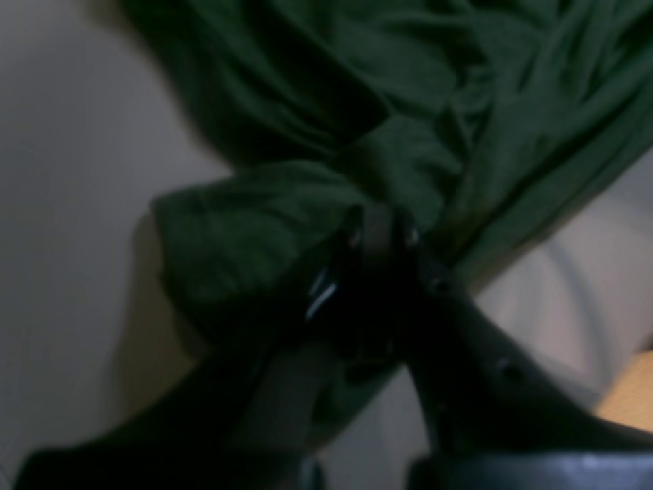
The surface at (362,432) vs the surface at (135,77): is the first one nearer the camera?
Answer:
yep
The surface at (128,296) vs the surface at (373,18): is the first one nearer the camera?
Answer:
yep
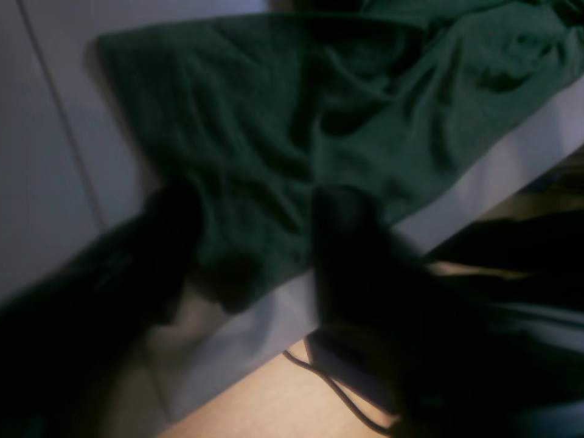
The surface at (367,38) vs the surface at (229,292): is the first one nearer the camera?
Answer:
nope
